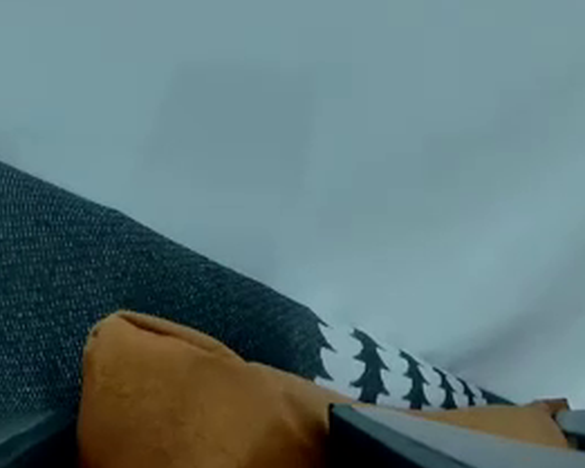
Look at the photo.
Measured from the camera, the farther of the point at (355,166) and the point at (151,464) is the point at (355,166).
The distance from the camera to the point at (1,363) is 4.0 inches.
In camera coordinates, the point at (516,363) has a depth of 17.5 inches.
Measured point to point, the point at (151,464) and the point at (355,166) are 6.7 inches apart.
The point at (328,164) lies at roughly 7.4 inches from the camera.
